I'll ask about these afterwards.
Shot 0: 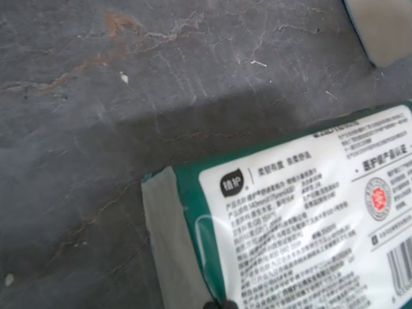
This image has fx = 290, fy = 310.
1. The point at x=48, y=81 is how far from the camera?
Depth: 131 millimetres.
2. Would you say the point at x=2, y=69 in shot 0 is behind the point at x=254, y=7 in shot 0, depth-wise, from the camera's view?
no
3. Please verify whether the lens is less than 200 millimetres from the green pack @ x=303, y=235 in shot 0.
yes
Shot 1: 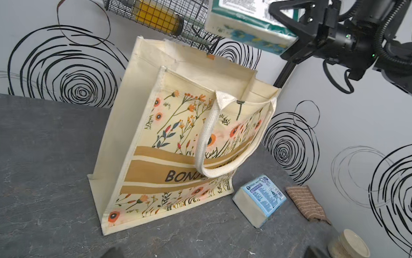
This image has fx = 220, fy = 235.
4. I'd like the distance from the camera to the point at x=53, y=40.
Depth: 582 millimetres.
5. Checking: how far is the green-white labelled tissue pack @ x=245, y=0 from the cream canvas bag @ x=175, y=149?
240 millimetres or so.
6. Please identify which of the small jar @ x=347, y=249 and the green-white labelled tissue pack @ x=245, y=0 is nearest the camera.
The green-white labelled tissue pack.
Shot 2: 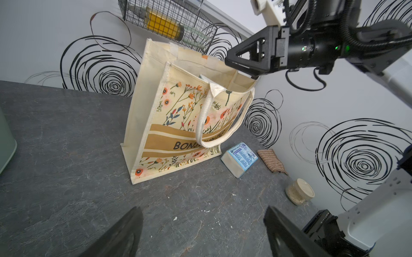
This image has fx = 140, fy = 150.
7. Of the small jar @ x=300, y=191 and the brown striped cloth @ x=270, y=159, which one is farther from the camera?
The brown striped cloth is the farther one.
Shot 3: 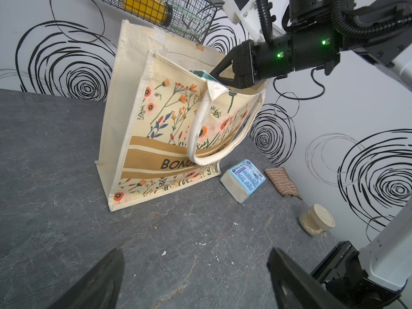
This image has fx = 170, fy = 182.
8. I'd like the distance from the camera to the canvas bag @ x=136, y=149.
289 millimetres, roughly.
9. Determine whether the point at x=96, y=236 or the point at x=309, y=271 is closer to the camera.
I'd say the point at x=96, y=236.
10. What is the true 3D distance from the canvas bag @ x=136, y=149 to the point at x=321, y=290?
Roughly 281 millimetres.
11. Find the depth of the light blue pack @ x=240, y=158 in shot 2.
About 560 millimetres from the camera.
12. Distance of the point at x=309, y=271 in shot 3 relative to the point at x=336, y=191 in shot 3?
Somewhere around 347 millimetres.
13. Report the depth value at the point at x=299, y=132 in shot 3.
Around 808 millimetres.
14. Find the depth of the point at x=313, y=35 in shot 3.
I'd estimate 255 millimetres.
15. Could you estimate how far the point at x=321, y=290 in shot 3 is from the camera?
I'd say 66 millimetres.
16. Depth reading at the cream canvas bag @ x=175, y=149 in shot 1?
The cream canvas bag @ x=175, y=149 in shot 1 sits about 363 millimetres away.
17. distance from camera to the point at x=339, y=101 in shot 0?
About 256 millimetres from the camera.
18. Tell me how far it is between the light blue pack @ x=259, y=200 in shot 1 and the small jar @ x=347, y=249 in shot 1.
273 millimetres
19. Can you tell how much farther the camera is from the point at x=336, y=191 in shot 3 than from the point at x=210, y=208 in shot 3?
Depth difference is 215 millimetres.
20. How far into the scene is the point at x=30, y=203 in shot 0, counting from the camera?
It's about 118 millimetres away.
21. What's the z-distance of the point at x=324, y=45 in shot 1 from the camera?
Somewhere near 333 millimetres.
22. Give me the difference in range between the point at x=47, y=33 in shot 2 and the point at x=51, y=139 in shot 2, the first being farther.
69 millimetres farther.
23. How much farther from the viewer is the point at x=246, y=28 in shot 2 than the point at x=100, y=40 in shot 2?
by 169 millimetres
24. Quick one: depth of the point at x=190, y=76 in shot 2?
That's 257 millimetres.
